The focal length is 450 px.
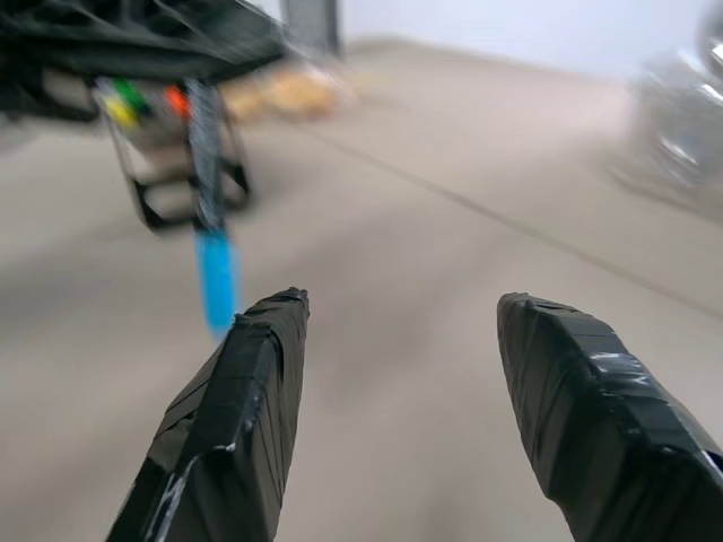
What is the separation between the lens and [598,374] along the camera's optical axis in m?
0.06

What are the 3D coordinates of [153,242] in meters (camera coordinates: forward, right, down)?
(0.279, -0.129, -0.019)

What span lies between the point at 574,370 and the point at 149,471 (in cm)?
6.1

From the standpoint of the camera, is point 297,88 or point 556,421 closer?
point 556,421

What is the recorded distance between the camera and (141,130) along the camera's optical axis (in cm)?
26.9

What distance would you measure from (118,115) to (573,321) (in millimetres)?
276

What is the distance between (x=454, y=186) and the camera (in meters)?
0.32

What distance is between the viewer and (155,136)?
27.3 cm

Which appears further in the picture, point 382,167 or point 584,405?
point 382,167

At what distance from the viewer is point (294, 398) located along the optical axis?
0.262 ft

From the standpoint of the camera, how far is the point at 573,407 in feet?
0.21

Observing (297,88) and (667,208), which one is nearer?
(667,208)

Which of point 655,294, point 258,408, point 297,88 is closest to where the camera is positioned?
point 258,408

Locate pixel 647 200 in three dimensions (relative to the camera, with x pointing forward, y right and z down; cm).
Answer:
(30.3, 19.8, -4.9)

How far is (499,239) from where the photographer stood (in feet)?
0.88

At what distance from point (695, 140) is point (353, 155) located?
239 mm

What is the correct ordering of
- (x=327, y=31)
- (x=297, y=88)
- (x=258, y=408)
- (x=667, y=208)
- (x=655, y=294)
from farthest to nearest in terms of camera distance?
(x=327, y=31), (x=297, y=88), (x=667, y=208), (x=655, y=294), (x=258, y=408)

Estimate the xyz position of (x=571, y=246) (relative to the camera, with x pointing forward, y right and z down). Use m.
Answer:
(0.261, 0.125, -0.015)

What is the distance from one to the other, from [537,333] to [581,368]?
1.5cm

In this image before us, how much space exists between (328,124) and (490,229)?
22.5 cm

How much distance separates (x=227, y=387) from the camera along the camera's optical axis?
62 millimetres

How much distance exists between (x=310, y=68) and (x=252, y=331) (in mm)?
438

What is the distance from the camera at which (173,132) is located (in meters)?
0.28
